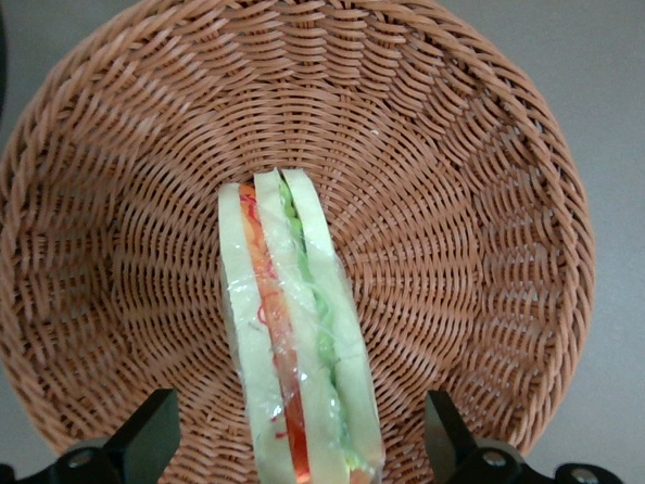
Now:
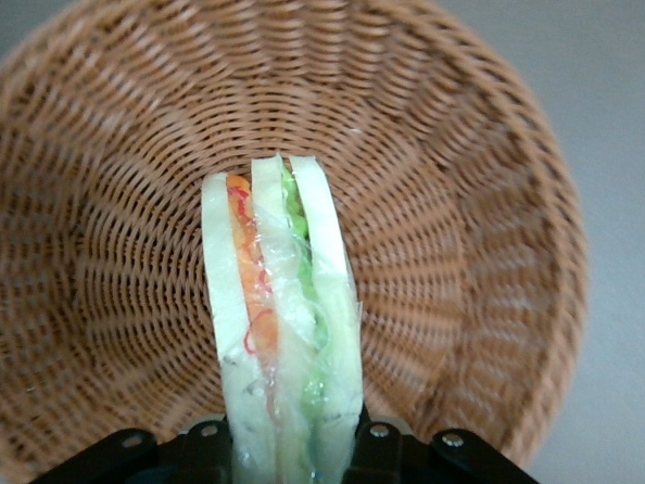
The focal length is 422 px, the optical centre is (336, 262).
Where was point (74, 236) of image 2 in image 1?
[111, 231]
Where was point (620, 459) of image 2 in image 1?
[623, 443]
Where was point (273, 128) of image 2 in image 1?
[296, 130]
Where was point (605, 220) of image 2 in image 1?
[614, 216]
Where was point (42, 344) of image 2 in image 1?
[85, 332]
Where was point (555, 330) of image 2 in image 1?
[562, 323]
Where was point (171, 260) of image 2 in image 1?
[201, 255]
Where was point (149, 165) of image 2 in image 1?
[180, 165]
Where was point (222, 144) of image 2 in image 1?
[248, 145]
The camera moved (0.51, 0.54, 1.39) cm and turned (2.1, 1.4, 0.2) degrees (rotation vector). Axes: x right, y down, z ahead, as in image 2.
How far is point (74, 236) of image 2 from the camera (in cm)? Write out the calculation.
Match in image 1: (111, 231)
Lens distortion: small
With the camera's turn undone = (111, 231) rotated by (-2.1, -1.4, -0.2) degrees = (98, 247)
Parallax in x = 98 - 74 = 24 px
Pixels from centre = 98 - 336 = -238 px
Depth = (focal length · move right - pixels from centre · move ahead) / parallax = (422 · 0.51 - (-238) · 1.39) / 24 = (215.22 - (-330.82)) / 24 = 546.04 / 24 = 22.8 cm
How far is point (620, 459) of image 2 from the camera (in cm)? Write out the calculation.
Match in image 1: (623, 443)
Lens distortion: small
With the camera's turn undone = (623, 443) rotated by (-2.1, -1.4, -0.2) degrees = (613, 457)
Parallax in x = 613 - 620 = -7 px, too small to triangulate
Estimated depth ≈ 26.5 cm
